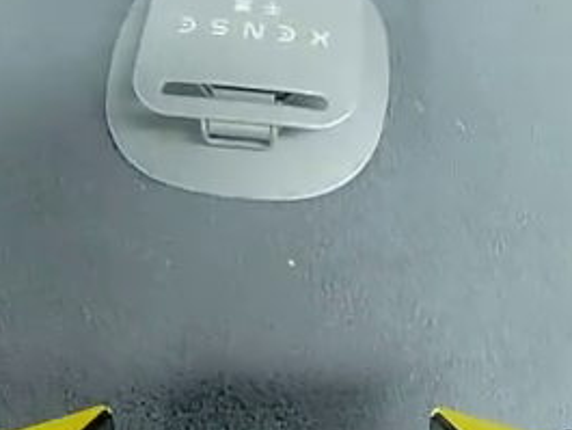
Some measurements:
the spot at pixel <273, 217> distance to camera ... 12.6cm
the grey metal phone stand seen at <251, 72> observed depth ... 11.1cm
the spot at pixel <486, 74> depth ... 13.9cm
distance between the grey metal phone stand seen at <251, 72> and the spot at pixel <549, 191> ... 10.3cm
